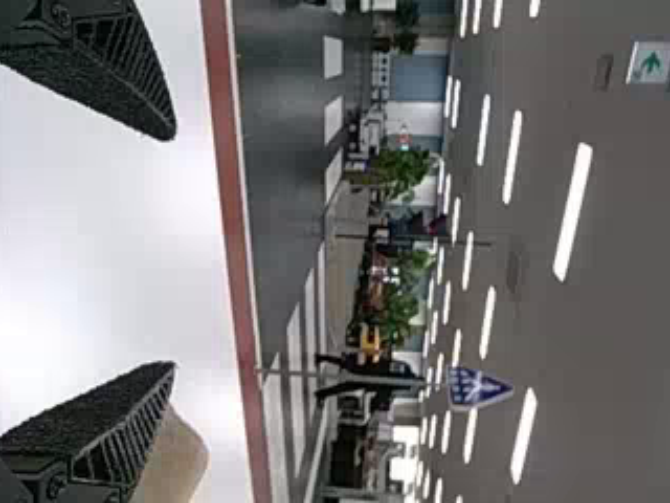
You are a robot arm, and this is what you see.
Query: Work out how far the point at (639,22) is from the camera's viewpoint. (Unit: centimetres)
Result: About 303.2 cm
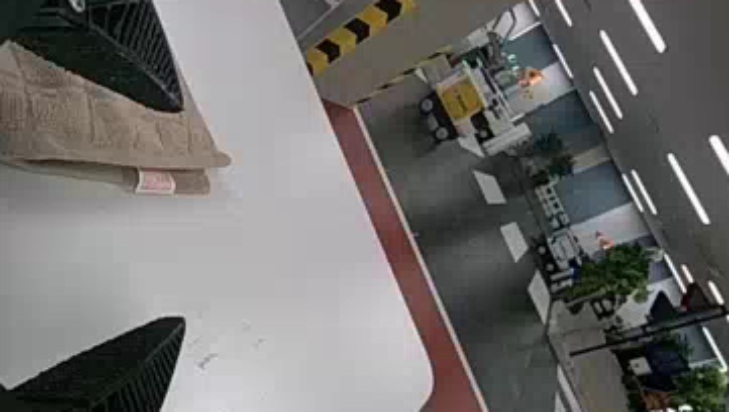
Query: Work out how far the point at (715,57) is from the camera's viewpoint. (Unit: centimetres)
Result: About 419.9 cm
